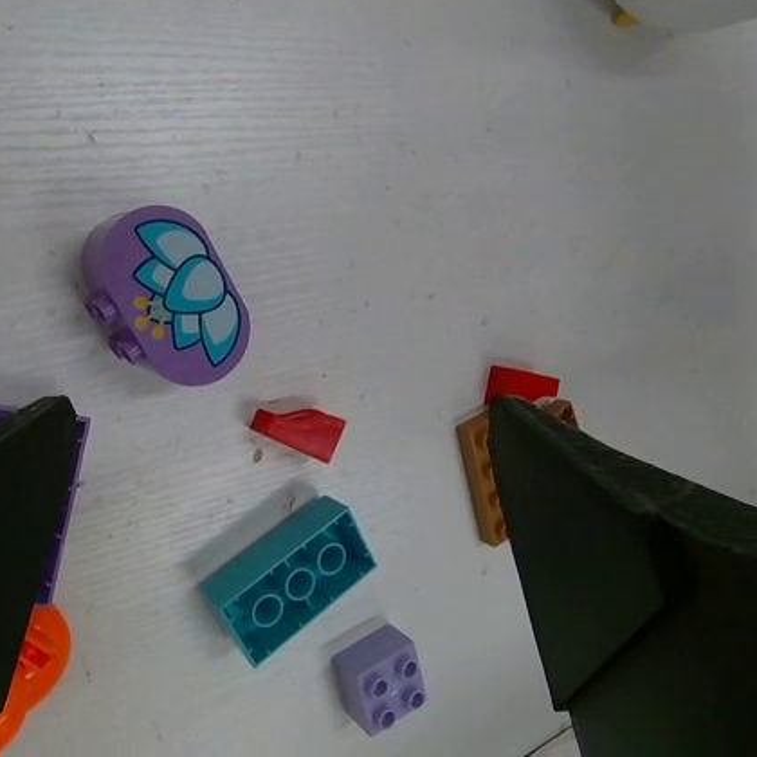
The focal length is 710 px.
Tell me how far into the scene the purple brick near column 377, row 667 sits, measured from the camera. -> around 300 mm
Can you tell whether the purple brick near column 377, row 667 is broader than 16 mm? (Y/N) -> Y
